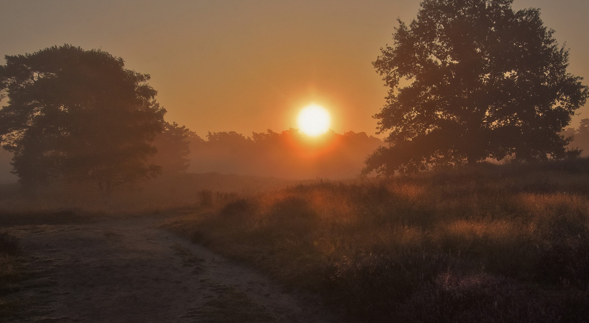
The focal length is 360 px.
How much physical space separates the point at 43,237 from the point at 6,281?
16.7 ft

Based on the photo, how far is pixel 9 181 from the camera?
179ft

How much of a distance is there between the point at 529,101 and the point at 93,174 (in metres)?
30.1

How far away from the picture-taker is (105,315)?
6.20m

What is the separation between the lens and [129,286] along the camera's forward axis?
774cm

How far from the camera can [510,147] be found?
22.2 metres

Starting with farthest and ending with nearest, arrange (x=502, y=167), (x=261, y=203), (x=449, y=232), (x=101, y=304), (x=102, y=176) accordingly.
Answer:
1. (x=102, y=176)
2. (x=502, y=167)
3. (x=261, y=203)
4. (x=449, y=232)
5. (x=101, y=304)

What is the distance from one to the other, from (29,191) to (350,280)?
37.8m

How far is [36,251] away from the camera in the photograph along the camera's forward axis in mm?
10211

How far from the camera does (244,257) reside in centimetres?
1055

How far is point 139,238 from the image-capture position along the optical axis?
13.7 m

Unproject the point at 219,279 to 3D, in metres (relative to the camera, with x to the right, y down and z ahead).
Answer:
(-1.80, 2.84, 8.80)

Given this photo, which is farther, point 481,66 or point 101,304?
point 481,66

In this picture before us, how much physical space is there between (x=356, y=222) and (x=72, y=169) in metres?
24.3

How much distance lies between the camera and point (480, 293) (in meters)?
5.12

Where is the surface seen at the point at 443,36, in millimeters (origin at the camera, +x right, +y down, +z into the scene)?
(9561, -8088, 23586)

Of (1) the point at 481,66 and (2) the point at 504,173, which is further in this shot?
(1) the point at 481,66

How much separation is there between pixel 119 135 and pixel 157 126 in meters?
3.74

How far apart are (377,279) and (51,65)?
1392 inches

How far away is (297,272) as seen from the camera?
8517 mm

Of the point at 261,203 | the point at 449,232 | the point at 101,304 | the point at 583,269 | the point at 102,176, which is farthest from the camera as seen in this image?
the point at 102,176

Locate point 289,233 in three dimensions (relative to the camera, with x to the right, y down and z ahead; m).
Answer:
(-0.16, 2.22, 11.38)

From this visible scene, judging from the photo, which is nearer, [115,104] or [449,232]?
[449,232]
